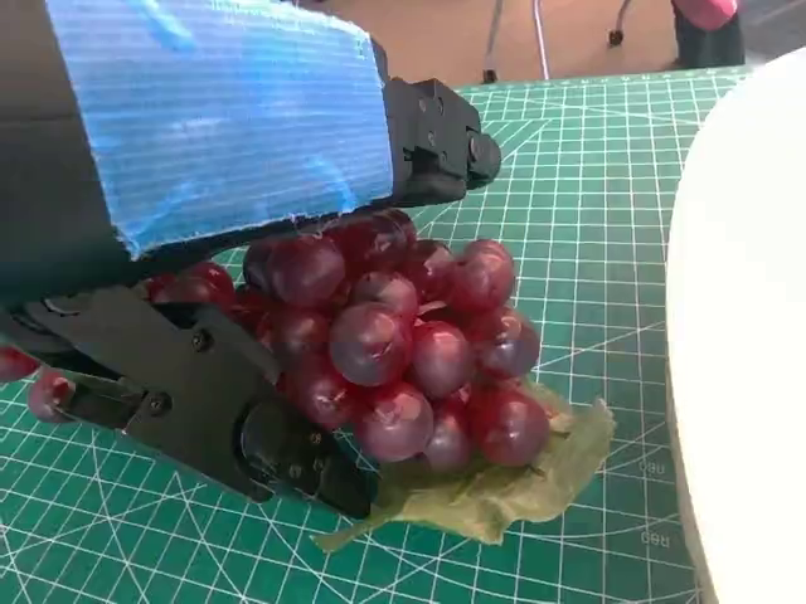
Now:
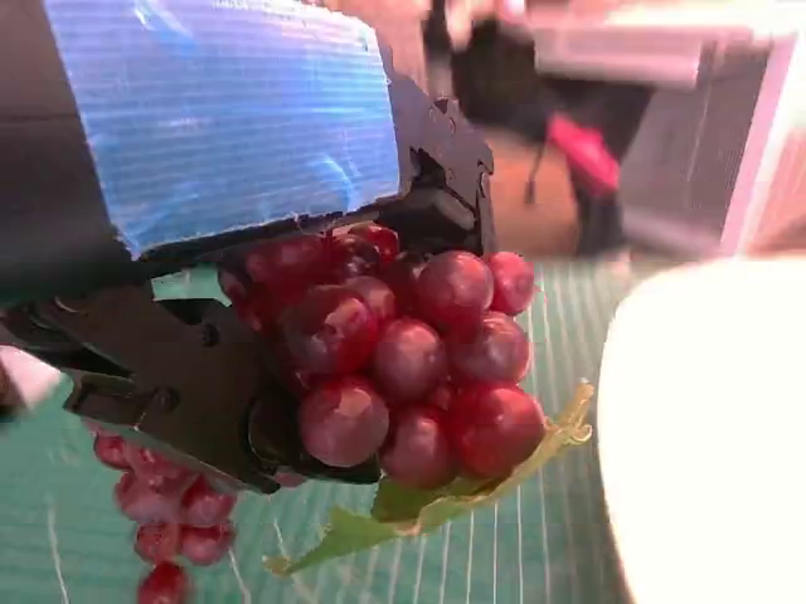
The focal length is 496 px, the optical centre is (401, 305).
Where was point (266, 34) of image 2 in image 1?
moved
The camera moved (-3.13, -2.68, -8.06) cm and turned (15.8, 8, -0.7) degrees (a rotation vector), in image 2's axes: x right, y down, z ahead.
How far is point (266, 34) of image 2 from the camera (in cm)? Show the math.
Same point in image 1: it moved, so can't triangulate
Depth ≈ 6.3 cm
